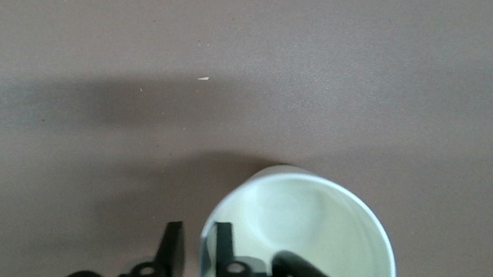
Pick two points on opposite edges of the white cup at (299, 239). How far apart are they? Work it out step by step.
Actual span: about 8.3 cm
Endpoints: (201, 235), (389, 243)
Apparent span = sqrt((389 - 201)^2 + (243 - 235)^2) = 188 px
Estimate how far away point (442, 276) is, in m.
0.218
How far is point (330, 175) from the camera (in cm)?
21.5
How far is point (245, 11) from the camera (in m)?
0.210
